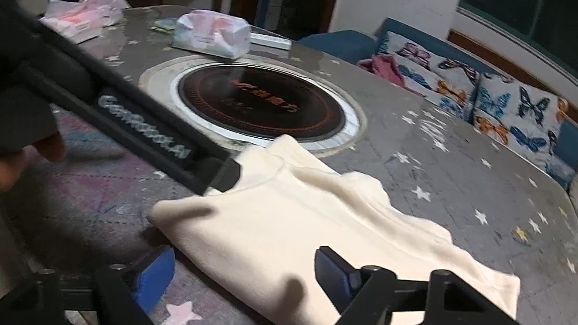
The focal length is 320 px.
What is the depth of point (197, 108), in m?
0.384
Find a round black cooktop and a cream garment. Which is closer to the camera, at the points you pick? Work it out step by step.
Round black cooktop: at (249, 100), depth ≈ 42.8 cm
Cream garment: at (255, 238), depth ≈ 19.7 cm
Comparison: 19.7 < 42.8
Closer: cream garment
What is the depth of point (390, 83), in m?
0.618
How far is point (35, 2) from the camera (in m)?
2.939
